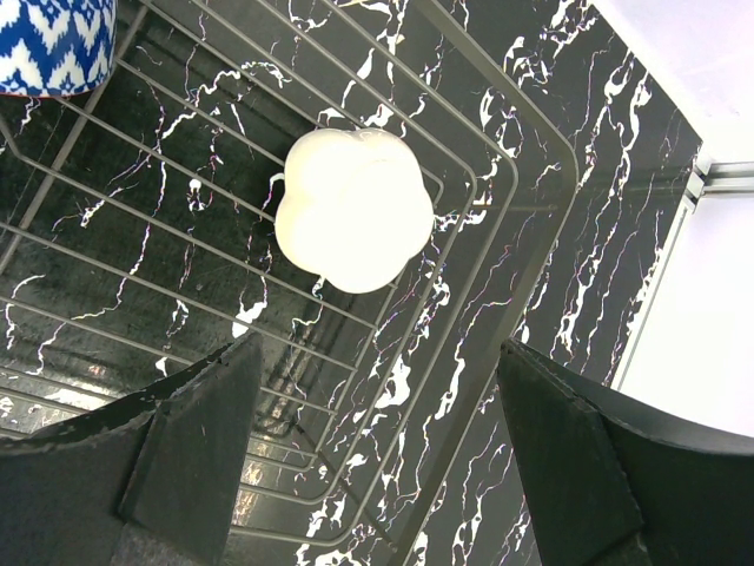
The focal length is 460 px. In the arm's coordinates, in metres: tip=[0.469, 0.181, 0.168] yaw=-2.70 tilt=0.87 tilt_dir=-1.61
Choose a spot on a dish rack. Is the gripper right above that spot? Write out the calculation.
Dish rack: pixel (286, 406)
Going straight down, the gripper lands at: (258, 293)
Offset right in the picture: about 0.016 m
Offset up in the picture: about -0.077 m
Picture right, in the arm's axes = (cos(yaw), sin(yaw)) = (cos(-2.70), sin(-2.70)) = (-0.904, -0.427)
Picture up, in the arm's axes = (-sin(yaw), cos(yaw)) = (0.427, -0.904)
Move = offset right * picture right + offset up * picture up = 0.016 * (-0.904, -0.427) + (-0.077) * (0.427, -0.904) = (-0.047, 0.063) m
New position = tip + move = (0.469, 0.181) + (-0.047, 0.063) = (0.422, 0.244) m
Length of the move = sqrt((-0.047)^2 + 0.063^2) = 0.079 m
Lined up (within 0.02 m)? 0.079 >= 0.02, so no
